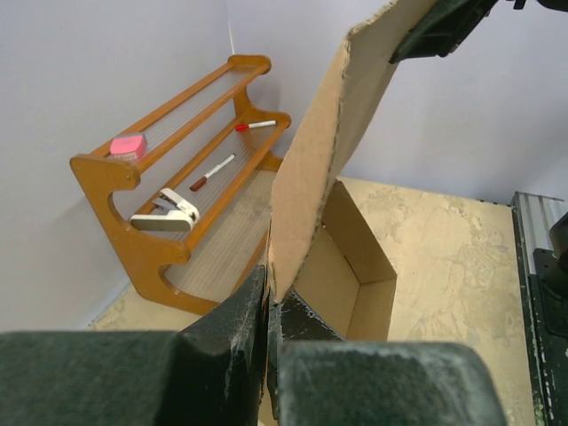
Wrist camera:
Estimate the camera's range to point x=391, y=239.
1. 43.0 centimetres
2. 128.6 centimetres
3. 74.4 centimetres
3. 74.4 centimetres
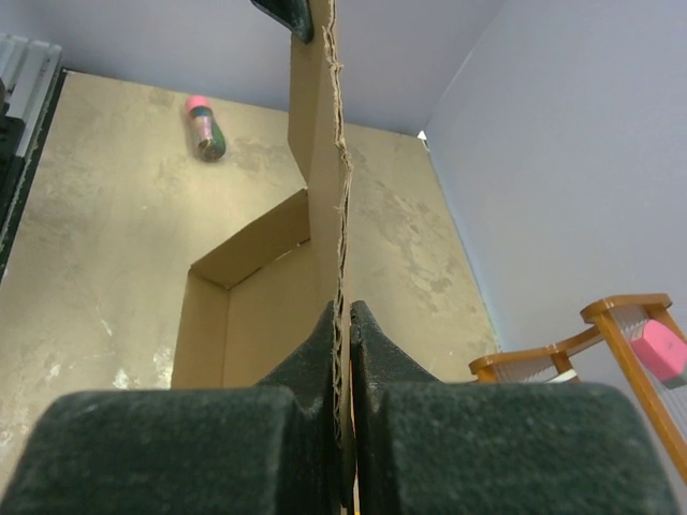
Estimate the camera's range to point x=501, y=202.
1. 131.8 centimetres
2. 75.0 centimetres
2. 75.0 centimetres
